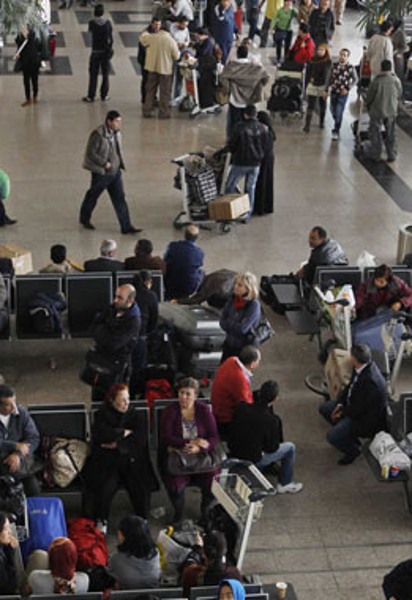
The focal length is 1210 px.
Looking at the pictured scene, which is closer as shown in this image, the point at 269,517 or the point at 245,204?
the point at 269,517

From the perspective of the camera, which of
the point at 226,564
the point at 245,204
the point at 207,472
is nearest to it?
the point at 226,564

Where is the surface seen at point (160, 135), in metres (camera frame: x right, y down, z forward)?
(-0.70, -2.52, 18.45)

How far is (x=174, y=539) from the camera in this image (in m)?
8.09

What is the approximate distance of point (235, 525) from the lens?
8.52 m

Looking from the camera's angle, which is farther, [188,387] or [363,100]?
[363,100]

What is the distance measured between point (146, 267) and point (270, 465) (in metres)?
2.76

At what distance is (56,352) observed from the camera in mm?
11625

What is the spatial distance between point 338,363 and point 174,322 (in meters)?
1.52

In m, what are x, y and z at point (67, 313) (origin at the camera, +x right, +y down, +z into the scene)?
(-1.32, 0.13, 11.40)

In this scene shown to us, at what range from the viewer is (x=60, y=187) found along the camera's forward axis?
16.1m

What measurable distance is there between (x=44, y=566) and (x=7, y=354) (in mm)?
4312

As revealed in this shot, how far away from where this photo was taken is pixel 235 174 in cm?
1487

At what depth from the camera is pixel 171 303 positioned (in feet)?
36.9

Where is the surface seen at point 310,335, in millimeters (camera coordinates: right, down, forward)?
(1039, 355, 12069)

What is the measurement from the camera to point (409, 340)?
11153 mm

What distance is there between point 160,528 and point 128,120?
11056mm

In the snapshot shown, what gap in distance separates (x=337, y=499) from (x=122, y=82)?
13.4m

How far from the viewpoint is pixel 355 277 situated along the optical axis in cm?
1188

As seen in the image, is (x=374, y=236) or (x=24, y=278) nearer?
(x=24, y=278)

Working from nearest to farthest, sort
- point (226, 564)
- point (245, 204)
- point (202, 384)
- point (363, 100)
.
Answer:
point (226, 564), point (202, 384), point (245, 204), point (363, 100)

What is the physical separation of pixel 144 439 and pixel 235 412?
2.58ft

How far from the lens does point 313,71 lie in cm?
1855
